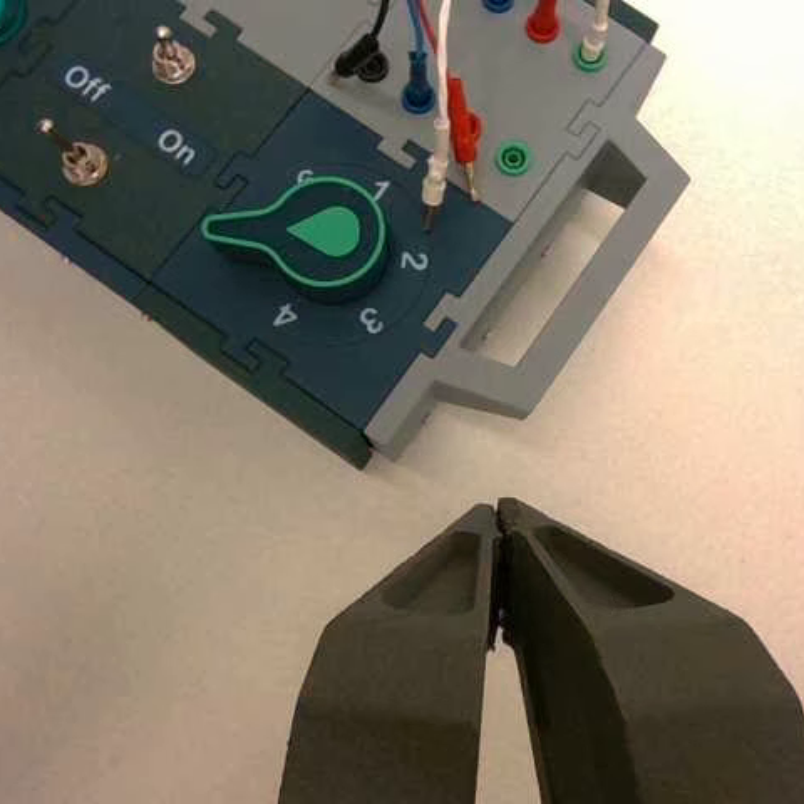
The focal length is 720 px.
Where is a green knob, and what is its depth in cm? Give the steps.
Position in the image: (314, 237)
Edges: (279, 270), (329, 177)
Size in the image = √((329 - 279)² + (270 - 177)²) = 106 px
True size ≈ 3.8 cm
Depth = focal length × true size / size in the image = 720 × 3.8 / 106 = 25.8 cm
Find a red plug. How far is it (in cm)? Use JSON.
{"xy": [461, 118], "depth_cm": 27.1}
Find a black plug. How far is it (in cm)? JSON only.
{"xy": [365, 64], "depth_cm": 28.3}
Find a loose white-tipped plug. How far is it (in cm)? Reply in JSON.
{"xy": [436, 185], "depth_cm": 25.4}
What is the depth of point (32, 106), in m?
0.280
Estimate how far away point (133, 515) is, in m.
0.340
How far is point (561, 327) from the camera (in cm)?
27.0
